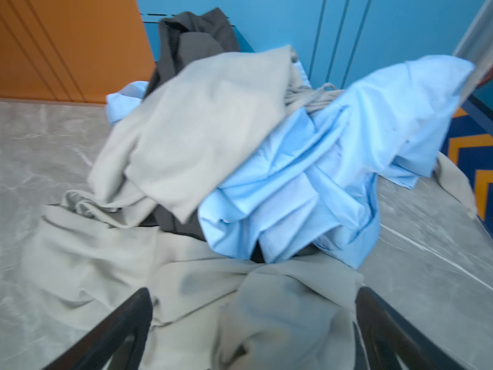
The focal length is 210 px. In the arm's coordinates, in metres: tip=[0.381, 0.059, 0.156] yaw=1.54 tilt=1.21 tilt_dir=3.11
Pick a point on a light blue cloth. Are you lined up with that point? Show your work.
Light blue cloth: pixel (298, 197)
Spot straight below the gripper: (251, 320)
Gap right in the picture ≈ 0.043 m
Gap up in the picture ≈ 0.088 m
Picture right, in the arm's axes = (cos(yaw), sin(yaw)) = (cos(1.54), sin(1.54)) = (0.031, 1.000)
Picture up, in the arm's axes = (-sin(yaw), cos(yaw)) = (-1.000, 0.031)
Move = gap right × picture right + gap up × picture up = 0.043 × (0.031, 1.000) + 0.088 × (-1.000, 0.031) = (-0.087, 0.046) m
Target = tip + move = (0.381, 0.059) + (-0.087, 0.046) = (0.294, 0.105) m
Distance to move = √((-0.087)² + 0.046²) = 0.098 m
Lined up (within 0.02 m)? 0.098 ≥ 0.02, so no
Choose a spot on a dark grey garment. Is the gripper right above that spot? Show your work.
Dark grey garment: pixel (195, 37)
Spot straight below the gripper: (251, 320)
Gap right in the picture ≈ -0.075 m
Gap up in the picture ≈ 0.303 m
Picture right, in the arm's axes = (cos(yaw), sin(yaw)) = (cos(1.54), sin(1.54)) = (0.031, 1.000)
Picture up, in the arm's axes = (-sin(yaw), cos(yaw)) = (-1.000, 0.031)
Move = gap right × picture right + gap up × picture up = -0.075 × (0.031, 1.000) + 0.303 × (-1.000, 0.031) = (-0.305, -0.066) m
Target = tip + move = (0.381, 0.059) + (-0.305, -0.066) = (0.076, -0.007) m
Distance to move = √((-0.305)² + (-0.066)²) = 0.312 m
Lined up (within 0.02 m)? 0.312 ≥ 0.02, so no
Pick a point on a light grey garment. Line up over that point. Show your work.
Light grey garment: pixel (454, 181)
Spot straight below the gripper: (251, 320)
Gap right in the picture ≈ 0.313 m
Gap up in the picture ≈ 0.181 m
Picture right, in the arm's axes = (cos(yaw), sin(yaw)) = (cos(1.54), sin(1.54)) = (0.031, 1.000)
Picture up, in the arm's axes = (-sin(yaw), cos(yaw)) = (-1.000, 0.031)
Move = gap right × picture right + gap up × picture up = 0.313 × (0.031, 1.000) + 0.181 × (-1.000, 0.031) = (-0.171, 0.319) m
Target = tip + move = (0.381, 0.059) + (-0.171, 0.319) = (0.210, 0.378) m
Distance to move = √((-0.171)² + 0.319²) = 0.362 m
Lined up before moving (within 0.02 m)? 0.362 ≥ 0.02, so no
